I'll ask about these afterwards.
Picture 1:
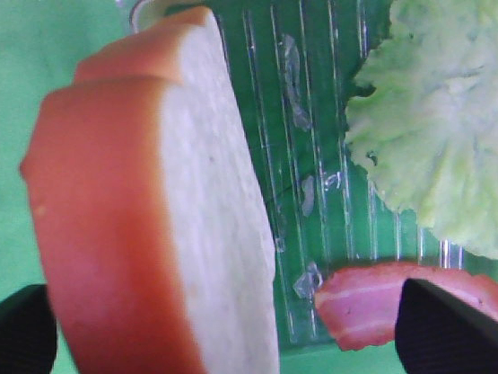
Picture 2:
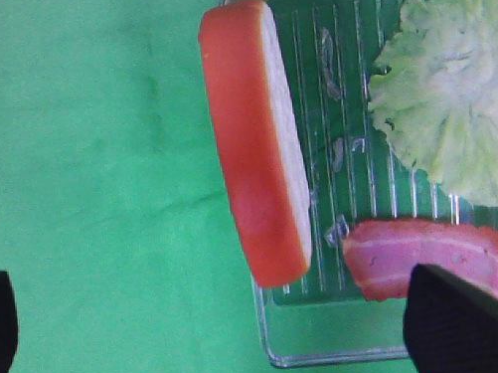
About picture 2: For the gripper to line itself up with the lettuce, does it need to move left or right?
Right
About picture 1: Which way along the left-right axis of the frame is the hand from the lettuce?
Left
